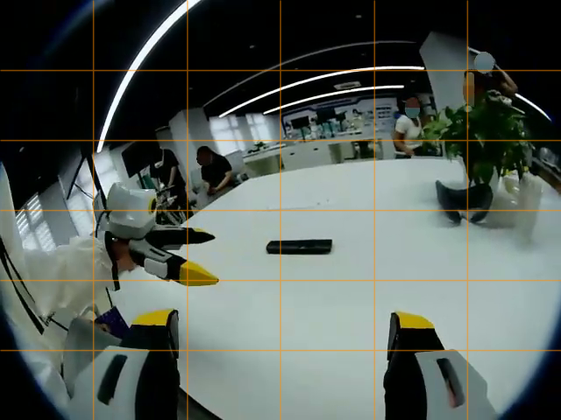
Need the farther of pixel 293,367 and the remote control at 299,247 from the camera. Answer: The remote control at 299,247
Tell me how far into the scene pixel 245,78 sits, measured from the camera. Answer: About 2660 mm
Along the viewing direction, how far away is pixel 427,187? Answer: About 472 mm
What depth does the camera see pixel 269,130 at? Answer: About 4955 mm
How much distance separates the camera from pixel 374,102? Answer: About 3777 mm
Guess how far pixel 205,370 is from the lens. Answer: About 189 mm
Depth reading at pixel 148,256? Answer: About 183 mm
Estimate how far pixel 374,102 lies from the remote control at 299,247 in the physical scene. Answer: About 5416 mm
